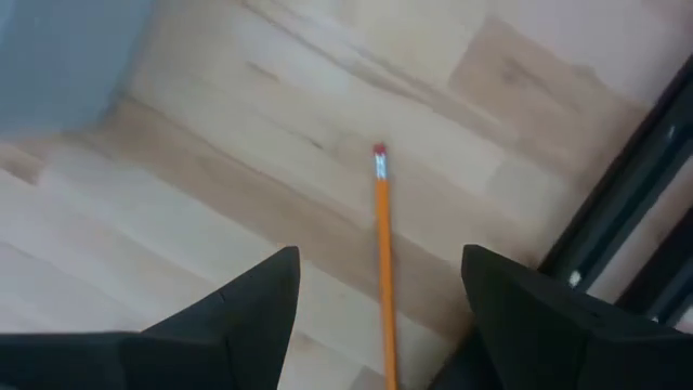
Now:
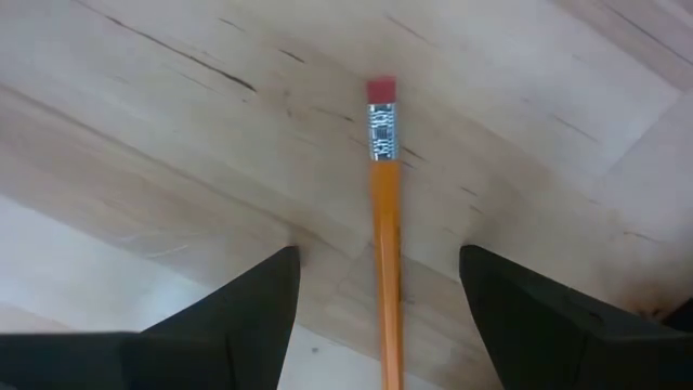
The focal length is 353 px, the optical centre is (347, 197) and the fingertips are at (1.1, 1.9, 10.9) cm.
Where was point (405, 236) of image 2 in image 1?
[393, 220]
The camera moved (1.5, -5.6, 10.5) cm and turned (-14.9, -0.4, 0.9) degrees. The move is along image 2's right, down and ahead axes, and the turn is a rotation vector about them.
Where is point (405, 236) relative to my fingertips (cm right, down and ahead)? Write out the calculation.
Same point in image 1: (393, 220)
Lens distortion: small
With the camera's turn undone = (393, 220) rotated by (14.9, 0.4, -0.9) degrees = (396, 126)
Shift in y = 126 - 236 = -110 px
Pixels from centre = 126 - 197 = -71 px
Depth = (focal length · move down - pixels from centre · move ahead) / shift = (353 · (-5.6) - (-71) · 10.5) / (-110) = (-1976.8 - (-745.5)) / (-110) = -1231.3 / (-110) = 11.2 cm
Right of the camera = (x - centre x) · depth / focal length = (405 - 347) · 11.2 / 353 = 1.8 cm
Down from the camera = (y - centre y) · depth / focal length = (236 - 197) · 11.2 / 353 = 1.2 cm
Offset = (right, down, depth) - fingertips = (1.8, 1.2, 11.2) - (1.1, 1.9, 10.9) = (0.7, -0.7, 0.3) cm
Is that point where the fingertips would close? yes
